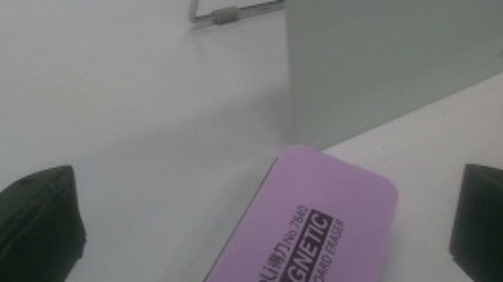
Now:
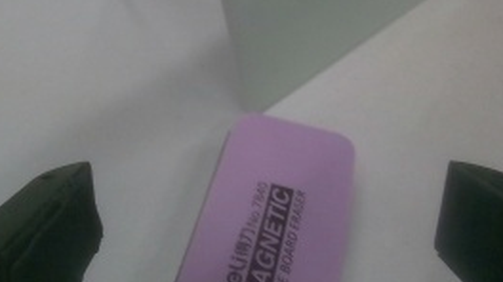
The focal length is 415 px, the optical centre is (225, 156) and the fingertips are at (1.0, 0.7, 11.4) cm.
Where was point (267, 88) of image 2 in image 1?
[318, 132]
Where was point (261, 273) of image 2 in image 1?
out of view
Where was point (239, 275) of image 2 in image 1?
out of view
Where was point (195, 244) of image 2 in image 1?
[227, 252]
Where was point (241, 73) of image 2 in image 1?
[295, 111]
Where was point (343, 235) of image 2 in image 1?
[379, 269]
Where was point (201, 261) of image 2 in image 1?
[231, 267]
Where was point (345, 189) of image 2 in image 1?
[386, 227]
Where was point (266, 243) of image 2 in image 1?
[300, 261]
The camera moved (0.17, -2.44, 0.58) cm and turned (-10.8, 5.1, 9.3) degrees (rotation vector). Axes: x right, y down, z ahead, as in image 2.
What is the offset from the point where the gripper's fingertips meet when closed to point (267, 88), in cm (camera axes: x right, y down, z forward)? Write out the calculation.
Same point in image 1: (318, 132)
Lens distortion: small
Without the rotation = (318, 132) rotated by (10.8, -5.1, -9.3) degrees = (271, 41)
Shift in y = 41 - 88 = -47 px
Pixels from centre = 41 - 156 = -115 px
Depth = (focal length · move down - pixels from centre · move ahead) / shift = (415 · (-2.44) - (-115) · 0.58) / (-47) = (-1012.6 - (-66.7)) / (-47) = -945.9 / (-47) = 20.1 cm
Right of the camera = (x - centre x) · depth / focal length = (267 - 225) · 20.1 / 415 = 2.0 cm
Down from the camera = (y - centre y) · depth / focal length = (88 - 156) · 20.1 / 415 = -3.3 cm
From the fingertips = (right, down, depth) - fingertips = (2.0, -3.3, 20.1) - (1.0, 0.7, 11.4) = (1.0, -4.0, 8.7) cm
Between the fingers? no
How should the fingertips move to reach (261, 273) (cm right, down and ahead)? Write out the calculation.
Same point in image 1: out of view, so can't triangulate
Depth ≈ 13.5 cm
Right of the camera = (x - centre x) · depth / focal length = (261 - 225) · 13.5 / 415 = 1.2 cm
Down from the camera = (y - centre y) · depth / focal length = (273 - 156) · 13.5 / 415 = 3.8 cm
From the fingertips = (right, down, depth) - fingertips = (1.2, 3.8, 13.5) - (1.0, 0.7, 11.4) = (0.2, 3.1, 2.1) cm
Between the fingers? no
